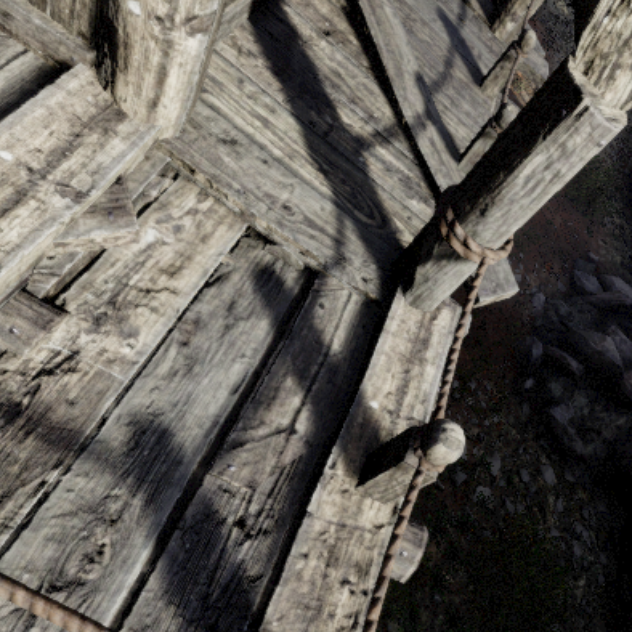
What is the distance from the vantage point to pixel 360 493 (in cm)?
273

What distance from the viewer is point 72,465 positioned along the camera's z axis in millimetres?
2411

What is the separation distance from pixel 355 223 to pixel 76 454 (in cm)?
209

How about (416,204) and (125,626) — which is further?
(416,204)

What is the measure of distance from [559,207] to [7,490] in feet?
30.0

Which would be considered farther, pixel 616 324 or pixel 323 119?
pixel 616 324

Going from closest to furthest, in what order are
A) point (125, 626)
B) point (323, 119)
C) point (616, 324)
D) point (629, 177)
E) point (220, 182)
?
point (125, 626) < point (220, 182) < point (323, 119) < point (616, 324) < point (629, 177)

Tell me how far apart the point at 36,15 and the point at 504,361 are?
6060 mm

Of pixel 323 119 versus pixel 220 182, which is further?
pixel 323 119

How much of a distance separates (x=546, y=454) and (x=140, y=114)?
6.09 m

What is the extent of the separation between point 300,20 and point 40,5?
6.88 feet

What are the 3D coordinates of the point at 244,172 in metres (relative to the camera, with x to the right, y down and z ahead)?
(-0.42, -0.90, 3.18)

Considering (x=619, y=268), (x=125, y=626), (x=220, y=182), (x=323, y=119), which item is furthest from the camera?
(x=619, y=268)

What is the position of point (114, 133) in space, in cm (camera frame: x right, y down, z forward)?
(-102, -95, 273)

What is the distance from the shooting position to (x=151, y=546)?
7.82 ft

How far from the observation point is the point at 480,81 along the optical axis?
529 cm

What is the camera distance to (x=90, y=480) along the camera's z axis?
241 cm

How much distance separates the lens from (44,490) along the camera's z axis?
2.33 m

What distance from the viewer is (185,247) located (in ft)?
9.84

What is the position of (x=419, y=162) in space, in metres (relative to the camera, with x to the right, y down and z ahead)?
(0.89, -1.31, 4.19)

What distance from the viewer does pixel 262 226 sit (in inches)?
125

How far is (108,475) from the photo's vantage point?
244 cm

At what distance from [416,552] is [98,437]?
1725mm
